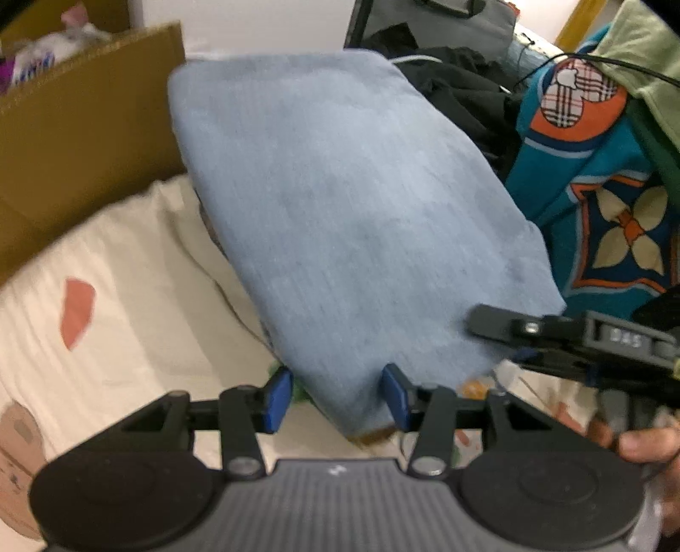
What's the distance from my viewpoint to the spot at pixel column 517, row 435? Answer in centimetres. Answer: Approximately 6.7 centimetres.
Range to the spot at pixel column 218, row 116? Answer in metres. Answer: Approximately 0.171 metres.
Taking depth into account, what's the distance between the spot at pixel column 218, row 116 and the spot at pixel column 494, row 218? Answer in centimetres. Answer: Approximately 22.9 centimetres.
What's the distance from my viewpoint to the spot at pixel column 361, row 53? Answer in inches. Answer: Approximately 9.9 inches.
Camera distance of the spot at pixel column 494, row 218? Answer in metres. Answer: Approximately 0.240 metres.
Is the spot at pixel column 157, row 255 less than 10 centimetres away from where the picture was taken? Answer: No.
